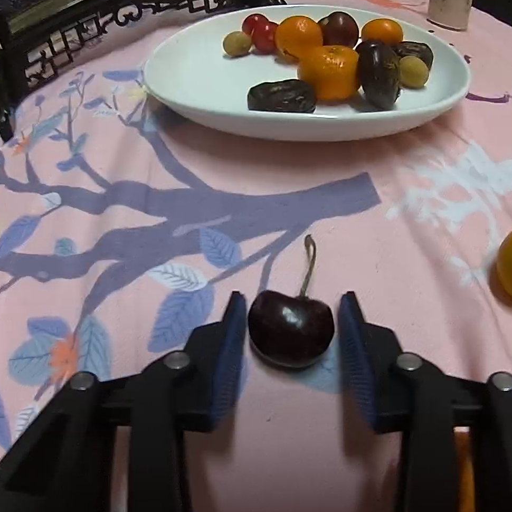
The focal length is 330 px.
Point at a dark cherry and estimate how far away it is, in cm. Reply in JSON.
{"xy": [292, 331], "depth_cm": 10.1}
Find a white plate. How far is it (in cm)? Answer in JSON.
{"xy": [190, 74], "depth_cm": 24.2}
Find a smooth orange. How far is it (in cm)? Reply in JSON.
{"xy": [328, 69], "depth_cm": 18.9}
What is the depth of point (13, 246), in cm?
14.9
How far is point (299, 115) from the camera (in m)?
0.145
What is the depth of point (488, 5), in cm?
128.3
